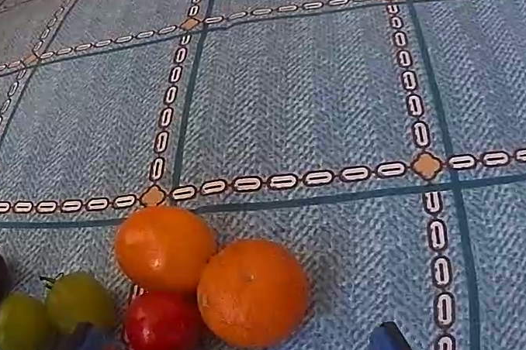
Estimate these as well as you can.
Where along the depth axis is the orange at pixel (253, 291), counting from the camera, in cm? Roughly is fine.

16 cm

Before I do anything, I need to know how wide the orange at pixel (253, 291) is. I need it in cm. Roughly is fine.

4 cm

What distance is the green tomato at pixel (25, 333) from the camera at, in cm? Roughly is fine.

19 cm

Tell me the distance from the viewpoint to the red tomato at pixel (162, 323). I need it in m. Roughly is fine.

0.17 m

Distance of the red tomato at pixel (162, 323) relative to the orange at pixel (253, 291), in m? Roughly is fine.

0.04 m

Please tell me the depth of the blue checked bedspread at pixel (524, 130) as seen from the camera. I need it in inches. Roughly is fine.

7 in

